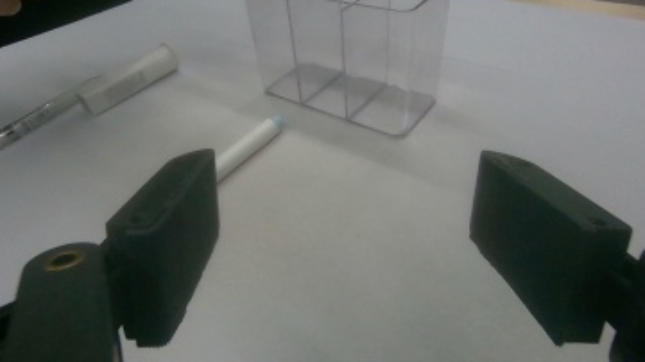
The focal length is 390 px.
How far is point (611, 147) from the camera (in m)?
0.236
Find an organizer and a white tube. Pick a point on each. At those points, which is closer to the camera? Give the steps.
Organizer: pixel (348, 2), depth ≈ 22.2 cm
White tube: pixel (235, 156), depth ≈ 25.0 cm
Comparison: 22.2 < 25.0
Closer: organizer
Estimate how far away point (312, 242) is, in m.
0.203
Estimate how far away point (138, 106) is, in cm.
32.6
